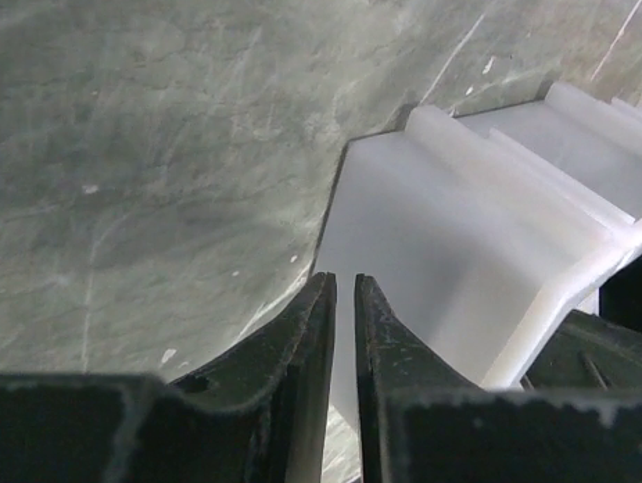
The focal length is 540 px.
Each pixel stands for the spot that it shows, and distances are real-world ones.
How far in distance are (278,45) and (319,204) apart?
0.199 feet

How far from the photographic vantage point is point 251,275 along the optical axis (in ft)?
0.571

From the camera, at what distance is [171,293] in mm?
155

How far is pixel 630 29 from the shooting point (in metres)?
0.247

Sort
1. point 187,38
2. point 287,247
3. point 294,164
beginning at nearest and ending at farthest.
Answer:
1. point 187,38
2. point 294,164
3. point 287,247

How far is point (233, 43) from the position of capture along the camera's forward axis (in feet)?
0.382

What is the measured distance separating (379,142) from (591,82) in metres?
0.156

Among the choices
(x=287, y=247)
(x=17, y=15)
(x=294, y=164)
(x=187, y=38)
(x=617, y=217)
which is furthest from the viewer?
(x=287, y=247)

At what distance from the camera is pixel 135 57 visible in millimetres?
105

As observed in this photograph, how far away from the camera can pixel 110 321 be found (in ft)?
0.483

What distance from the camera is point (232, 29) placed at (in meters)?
0.114

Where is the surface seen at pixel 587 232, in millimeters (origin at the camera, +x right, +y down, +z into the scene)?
(64, -2, 125)

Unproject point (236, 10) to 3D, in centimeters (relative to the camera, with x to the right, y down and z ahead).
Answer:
(-1.7, -4.8, 11.2)

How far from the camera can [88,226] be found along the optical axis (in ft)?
0.405

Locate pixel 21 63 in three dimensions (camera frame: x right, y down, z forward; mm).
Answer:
(-50, -30, 94)

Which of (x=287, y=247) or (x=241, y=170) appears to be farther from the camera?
(x=287, y=247)

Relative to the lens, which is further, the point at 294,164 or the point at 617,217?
the point at 294,164

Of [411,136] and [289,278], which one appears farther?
[289,278]

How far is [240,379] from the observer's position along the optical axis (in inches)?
3.03

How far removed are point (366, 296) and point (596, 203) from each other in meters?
0.067

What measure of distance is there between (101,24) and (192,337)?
10.4 cm

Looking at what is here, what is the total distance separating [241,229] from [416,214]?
50 mm
